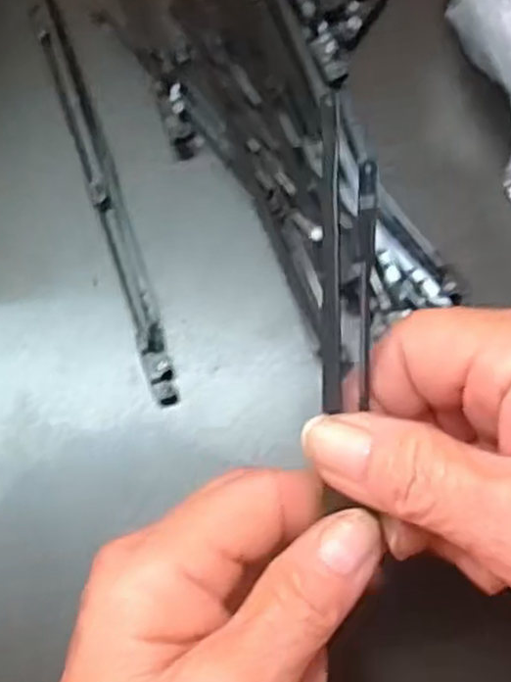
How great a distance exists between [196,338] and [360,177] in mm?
88

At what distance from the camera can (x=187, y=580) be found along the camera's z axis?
179 mm

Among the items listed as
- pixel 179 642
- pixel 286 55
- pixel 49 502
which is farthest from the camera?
pixel 286 55

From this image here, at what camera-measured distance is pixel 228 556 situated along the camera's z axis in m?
0.186

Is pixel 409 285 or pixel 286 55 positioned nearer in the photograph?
pixel 409 285

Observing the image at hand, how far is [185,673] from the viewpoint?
16.7 centimetres

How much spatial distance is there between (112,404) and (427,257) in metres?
0.129

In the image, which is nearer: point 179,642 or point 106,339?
point 179,642

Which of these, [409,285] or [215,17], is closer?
[409,285]

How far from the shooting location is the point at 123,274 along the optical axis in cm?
30.9

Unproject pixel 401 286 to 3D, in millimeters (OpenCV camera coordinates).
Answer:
(54, -18, 289)

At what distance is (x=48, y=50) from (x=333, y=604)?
0.258 m

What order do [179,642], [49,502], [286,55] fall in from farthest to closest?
[286,55] > [49,502] > [179,642]

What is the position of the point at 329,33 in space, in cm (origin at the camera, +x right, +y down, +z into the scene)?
(3.0, -11.8, 33.2)

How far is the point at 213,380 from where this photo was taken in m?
0.296

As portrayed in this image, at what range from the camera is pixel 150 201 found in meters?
0.317

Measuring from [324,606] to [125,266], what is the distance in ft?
0.557

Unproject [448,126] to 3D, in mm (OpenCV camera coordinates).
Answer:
(80, -84, 334)

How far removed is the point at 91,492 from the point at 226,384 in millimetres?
64

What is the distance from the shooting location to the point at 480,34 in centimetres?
30.7

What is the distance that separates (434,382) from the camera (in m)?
0.184

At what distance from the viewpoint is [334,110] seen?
12.59 inches

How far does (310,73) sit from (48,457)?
178 millimetres
